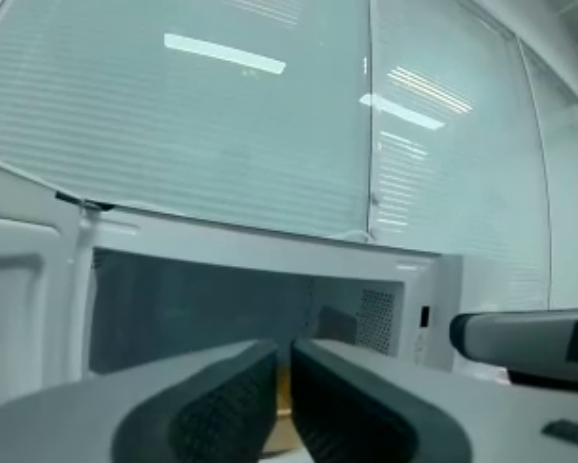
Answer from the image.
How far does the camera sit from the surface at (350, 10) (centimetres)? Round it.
Seen from the camera, the surface at (350, 10) lies at a depth of 76 cm.
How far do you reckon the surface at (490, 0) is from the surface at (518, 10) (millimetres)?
Going straight from the surface at (490, 0) to the surface at (518, 10) covers 468 mm.
